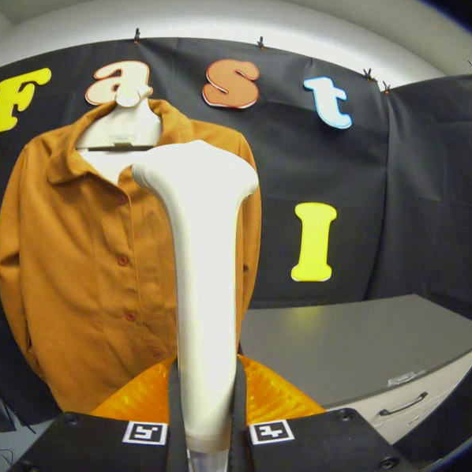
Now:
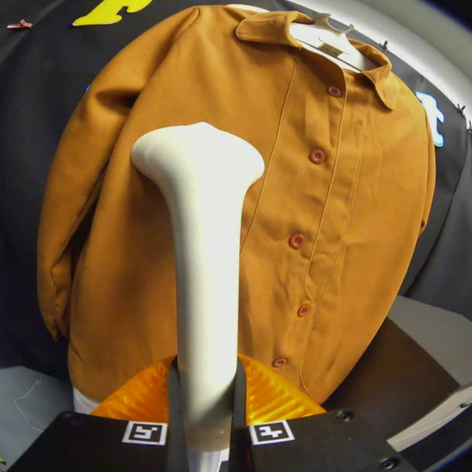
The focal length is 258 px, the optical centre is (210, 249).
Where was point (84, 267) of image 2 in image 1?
[37, 346]
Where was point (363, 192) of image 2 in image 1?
[167, 265]
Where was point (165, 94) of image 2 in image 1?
[29, 249]
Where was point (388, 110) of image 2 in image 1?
hidden
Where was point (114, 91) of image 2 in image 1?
[7, 254]
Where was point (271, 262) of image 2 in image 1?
[122, 327]
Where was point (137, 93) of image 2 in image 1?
[18, 251]
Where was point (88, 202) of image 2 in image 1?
[25, 313]
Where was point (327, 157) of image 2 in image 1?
[129, 253]
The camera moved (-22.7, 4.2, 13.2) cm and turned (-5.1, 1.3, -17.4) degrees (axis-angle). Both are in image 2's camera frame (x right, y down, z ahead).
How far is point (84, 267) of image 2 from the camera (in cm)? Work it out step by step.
In image 1: (37, 346)
Lens distortion: too large to triangulate
Depth: about 20.7 cm
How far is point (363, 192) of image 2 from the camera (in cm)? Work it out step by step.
In image 1: (167, 265)
Lens distortion: too large to triangulate
Depth: about 22.9 cm
